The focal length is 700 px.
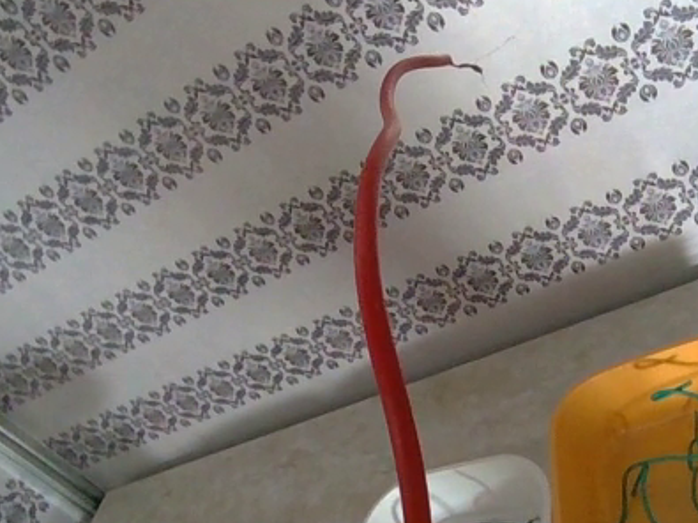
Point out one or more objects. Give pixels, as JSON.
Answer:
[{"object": "long red cable", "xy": [384, 318]}]

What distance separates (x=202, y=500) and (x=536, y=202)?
0.525 metres

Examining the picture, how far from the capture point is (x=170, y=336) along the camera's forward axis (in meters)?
0.813

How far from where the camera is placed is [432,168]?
2.047 feet

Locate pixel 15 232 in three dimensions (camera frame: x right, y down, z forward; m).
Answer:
(-0.347, -0.029, 0.758)

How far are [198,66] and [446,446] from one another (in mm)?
403

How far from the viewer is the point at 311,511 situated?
0.692 m

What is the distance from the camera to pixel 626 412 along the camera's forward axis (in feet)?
1.681

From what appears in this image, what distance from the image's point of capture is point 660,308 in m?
0.605

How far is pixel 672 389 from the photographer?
493mm

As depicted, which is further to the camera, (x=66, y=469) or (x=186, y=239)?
(x=66, y=469)

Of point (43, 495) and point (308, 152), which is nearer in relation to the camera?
point (308, 152)

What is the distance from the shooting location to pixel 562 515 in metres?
0.434

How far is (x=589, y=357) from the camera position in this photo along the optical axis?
2.016 ft

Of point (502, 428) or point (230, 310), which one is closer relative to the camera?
point (502, 428)

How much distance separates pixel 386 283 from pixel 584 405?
0.855ft

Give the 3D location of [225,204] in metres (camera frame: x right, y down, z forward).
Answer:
(-0.118, -0.054, 0.689)

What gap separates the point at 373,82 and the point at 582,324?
300mm
